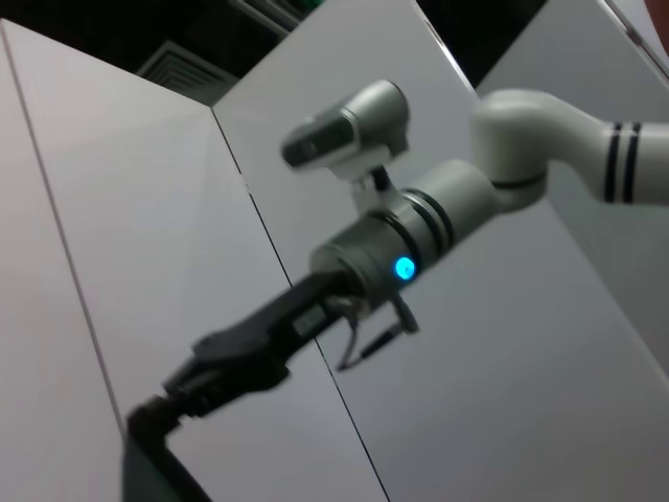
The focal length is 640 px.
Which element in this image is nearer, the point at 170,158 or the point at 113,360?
the point at 113,360

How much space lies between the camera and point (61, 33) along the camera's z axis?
2.419 m

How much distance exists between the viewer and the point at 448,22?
4.047 metres

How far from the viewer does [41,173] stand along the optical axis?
730 millimetres

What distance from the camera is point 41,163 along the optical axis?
73.8 cm

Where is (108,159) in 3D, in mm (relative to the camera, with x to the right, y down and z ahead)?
(-286, -124, 834)

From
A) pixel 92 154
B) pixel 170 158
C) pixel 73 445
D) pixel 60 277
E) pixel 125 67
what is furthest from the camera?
pixel 125 67

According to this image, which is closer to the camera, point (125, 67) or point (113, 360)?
point (113, 360)

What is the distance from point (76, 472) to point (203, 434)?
0.158 metres

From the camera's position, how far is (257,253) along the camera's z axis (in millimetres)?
983

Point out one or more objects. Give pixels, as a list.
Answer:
- dark cloth (147, 464)

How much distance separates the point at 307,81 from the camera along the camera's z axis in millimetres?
1039

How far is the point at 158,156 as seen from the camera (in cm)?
92.7

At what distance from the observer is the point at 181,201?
0.909 metres

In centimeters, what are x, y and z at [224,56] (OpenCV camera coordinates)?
(-46.9, -89.6, 289.7)

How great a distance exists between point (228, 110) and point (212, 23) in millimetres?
1772

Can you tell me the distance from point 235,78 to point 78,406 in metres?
2.652

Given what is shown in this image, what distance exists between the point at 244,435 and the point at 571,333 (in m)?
0.412
